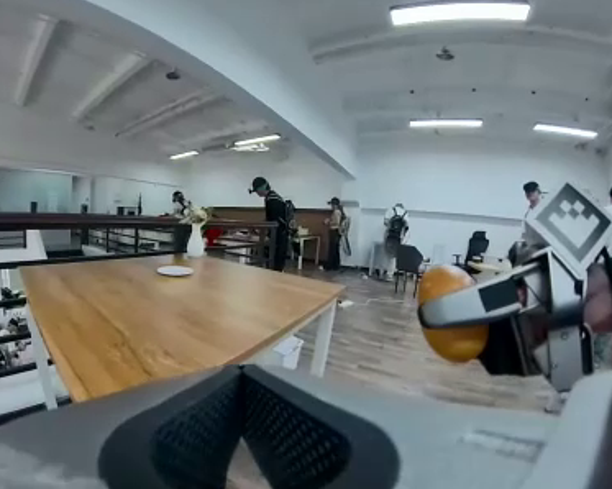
Which one is more in the foreground, the point at x=159, y=166 or the plate located at x=176, y=273?
Answer: The plate located at x=176, y=273 is nearer the lens.
Which one is more in the foreground, the point at x=384, y=123 or the point at x=269, y=155?
Answer: The point at x=384, y=123 is nearer the lens.
Which one is more in the foreground, the point at x=347, y=164 or the point at x=196, y=306?
Answer: The point at x=196, y=306 is nearer the lens.
Which one is more in the foreground, the point at x=123, y=294 or the point at x=81, y=97?
Answer: The point at x=123, y=294 is nearer the lens.
need distance the plate located at x=176, y=273 to the point at x=347, y=164
Use metres. Roughly is fine.
Answer: Roughly 4.6 m.
